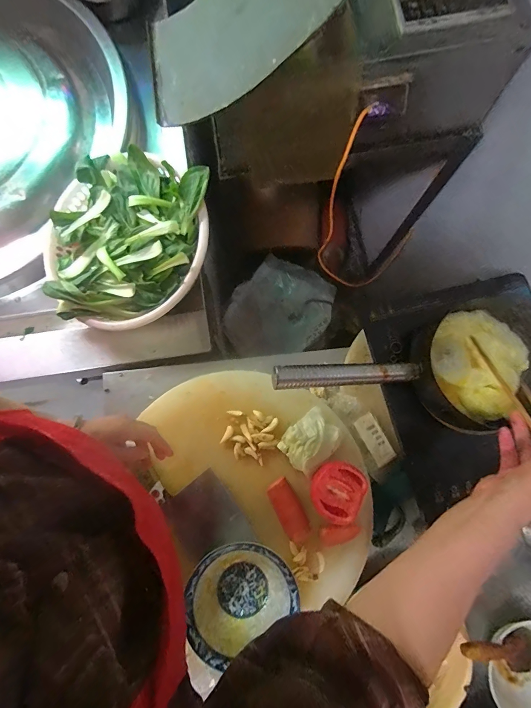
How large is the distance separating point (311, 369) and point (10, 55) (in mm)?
955

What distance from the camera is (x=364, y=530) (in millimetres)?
506

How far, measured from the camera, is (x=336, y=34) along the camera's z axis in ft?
1.584

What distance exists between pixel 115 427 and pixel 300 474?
27.3cm

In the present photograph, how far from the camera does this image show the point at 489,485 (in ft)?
1.116

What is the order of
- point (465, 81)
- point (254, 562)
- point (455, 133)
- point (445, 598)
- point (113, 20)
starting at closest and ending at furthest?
point (445, 598) < point (254, 562) < point (465, 81) < point (455, 133) < point (113, 20)

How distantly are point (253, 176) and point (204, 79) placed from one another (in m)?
0.213

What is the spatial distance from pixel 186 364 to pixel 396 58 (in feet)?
1.958

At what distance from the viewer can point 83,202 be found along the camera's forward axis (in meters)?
0.631

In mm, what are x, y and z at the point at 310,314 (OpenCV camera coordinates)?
(148, -128, 1087)

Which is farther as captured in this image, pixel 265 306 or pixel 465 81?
pixel 265 306

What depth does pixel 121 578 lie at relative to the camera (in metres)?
0.215

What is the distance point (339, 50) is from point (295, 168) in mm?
206

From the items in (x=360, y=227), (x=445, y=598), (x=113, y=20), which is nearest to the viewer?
(x=445, y=598)

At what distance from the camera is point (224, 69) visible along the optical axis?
1.520 ft

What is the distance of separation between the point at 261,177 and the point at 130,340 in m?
0.427

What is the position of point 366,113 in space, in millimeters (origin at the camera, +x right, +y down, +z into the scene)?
(175, -417, 578)

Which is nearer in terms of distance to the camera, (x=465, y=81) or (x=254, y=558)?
(x=254, y=558)

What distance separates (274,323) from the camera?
108.6 centimetres

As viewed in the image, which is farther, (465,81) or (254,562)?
(465,81)

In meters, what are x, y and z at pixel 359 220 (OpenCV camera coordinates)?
(0.401, -0.569, 1.419)

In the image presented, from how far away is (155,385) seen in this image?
2.006ft

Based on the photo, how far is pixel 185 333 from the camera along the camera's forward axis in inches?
24.79
